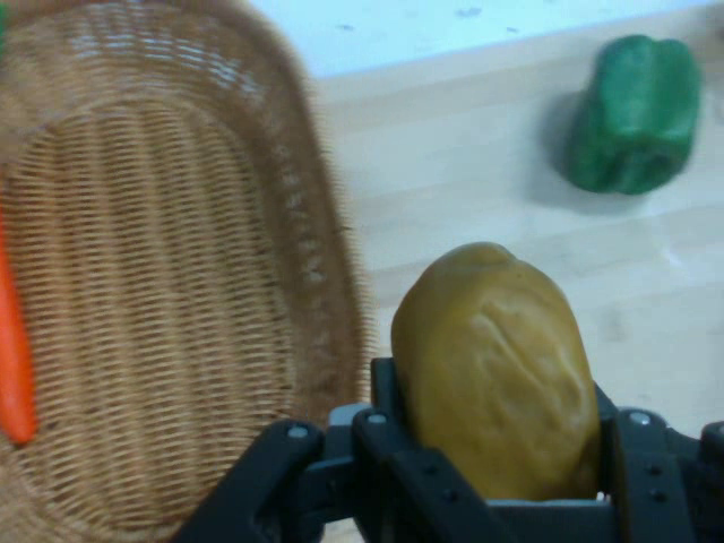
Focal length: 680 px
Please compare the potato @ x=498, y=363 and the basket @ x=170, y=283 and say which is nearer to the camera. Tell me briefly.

I'd say the potato.

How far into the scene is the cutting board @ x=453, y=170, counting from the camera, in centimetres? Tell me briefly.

The depth is 42.8 centimeters.

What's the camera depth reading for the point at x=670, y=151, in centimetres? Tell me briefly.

Roughly 37.8 centimeters.

